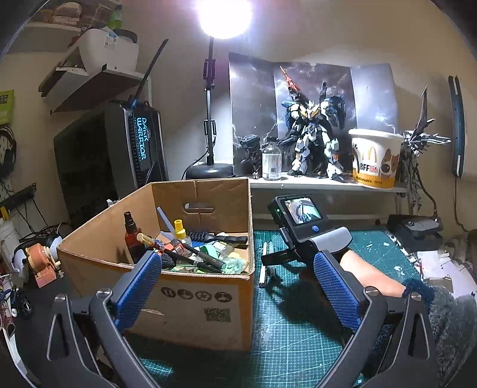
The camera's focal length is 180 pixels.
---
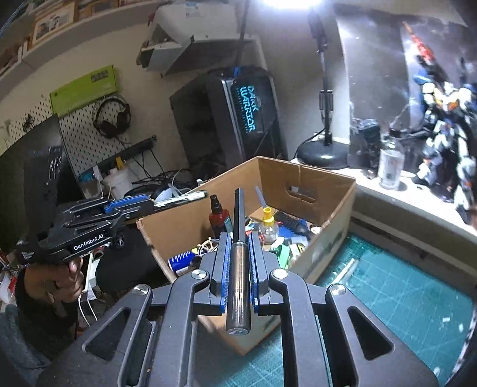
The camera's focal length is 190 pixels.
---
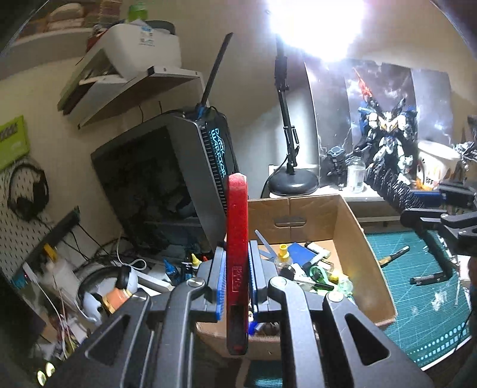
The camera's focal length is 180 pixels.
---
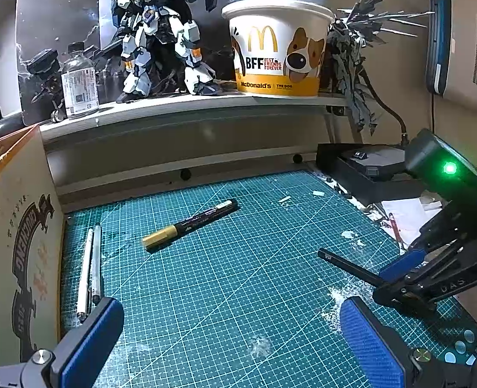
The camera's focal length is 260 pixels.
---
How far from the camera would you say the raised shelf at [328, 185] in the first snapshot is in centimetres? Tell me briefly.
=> Depth: 43.7 centimeters.
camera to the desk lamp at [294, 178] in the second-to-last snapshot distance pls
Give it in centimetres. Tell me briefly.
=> Somewhere near 50.8 centimeters.
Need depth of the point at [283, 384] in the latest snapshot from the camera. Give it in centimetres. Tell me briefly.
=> That's 15.8 centimeters.
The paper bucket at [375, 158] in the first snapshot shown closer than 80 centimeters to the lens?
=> yes
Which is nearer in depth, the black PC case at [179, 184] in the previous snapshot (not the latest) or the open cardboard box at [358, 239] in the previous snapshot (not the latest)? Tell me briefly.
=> It's the open cardboard box.
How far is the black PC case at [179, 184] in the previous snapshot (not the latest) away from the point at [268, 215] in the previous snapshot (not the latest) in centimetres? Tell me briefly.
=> About 25.0 centimeters apart.
